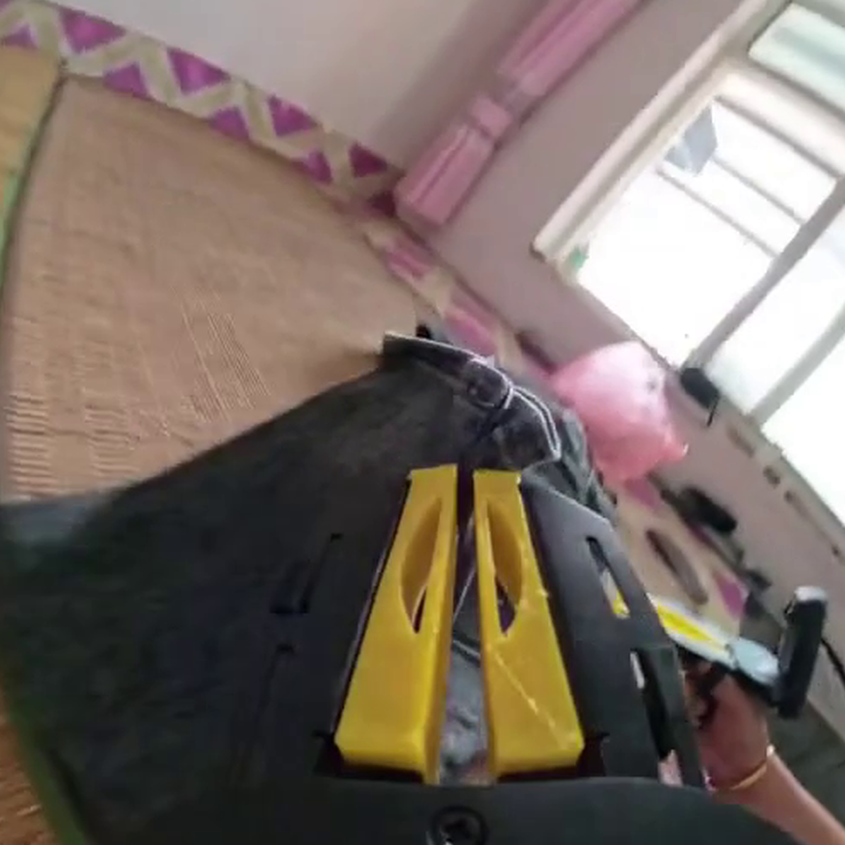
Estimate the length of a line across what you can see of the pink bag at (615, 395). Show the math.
True span ≈ 36.1 cm
Edges: (593, 351), (652, 470)
Span in the image = √((652 − 593)² + (470 − 351)²) = 133 px
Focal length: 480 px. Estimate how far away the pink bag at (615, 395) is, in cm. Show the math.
Depth = focal length × true span / span in the image = 480 × 36.1 / 133 = 130.3 cm
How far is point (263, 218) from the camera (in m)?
0.961
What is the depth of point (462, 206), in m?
2.074
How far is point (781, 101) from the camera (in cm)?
144.0
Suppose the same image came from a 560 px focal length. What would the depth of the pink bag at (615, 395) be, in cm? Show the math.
Depth = focal length × true span / span in the image = 560 × 36.1 / 133 = 152.0 cm
